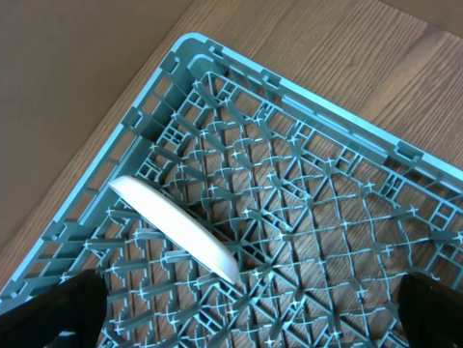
1. can u tell if the teal plastic tray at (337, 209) is left or right of gripper
right
2. fingertips to the teal plastic tray, forward component along the approach axis only (centimeters)? Digits only.
30.7
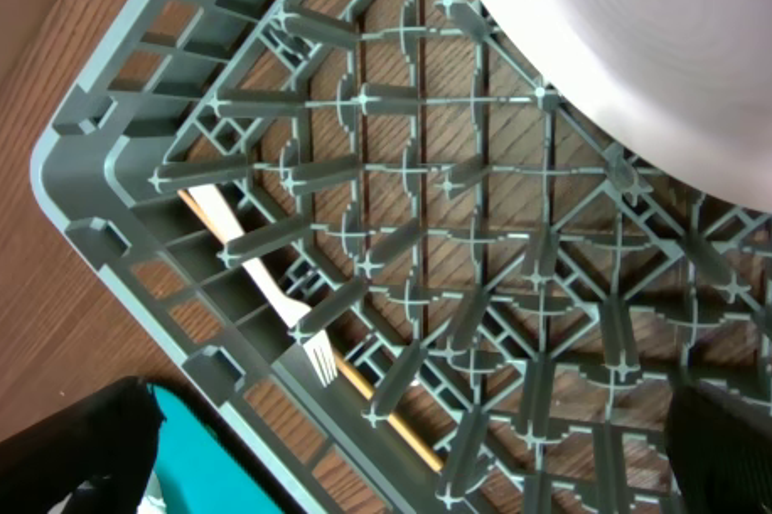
3. can u tell if the small white bowl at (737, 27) is left or right of gripper
right
4. fingertips to the white fork, forward component along the approach axis only (centimeters)? Digits only.
20.9
